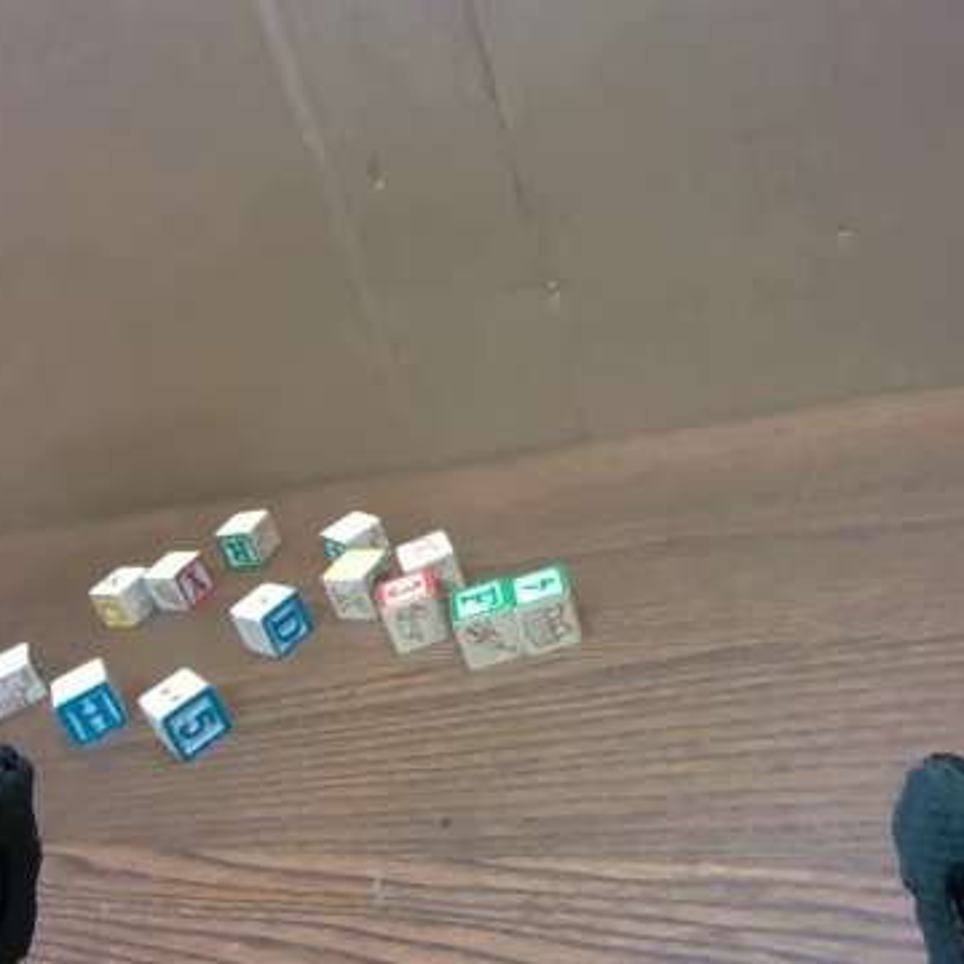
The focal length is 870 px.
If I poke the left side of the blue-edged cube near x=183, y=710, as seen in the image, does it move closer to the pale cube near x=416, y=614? Yes.
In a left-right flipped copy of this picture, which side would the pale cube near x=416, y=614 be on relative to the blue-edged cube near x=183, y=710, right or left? Left.
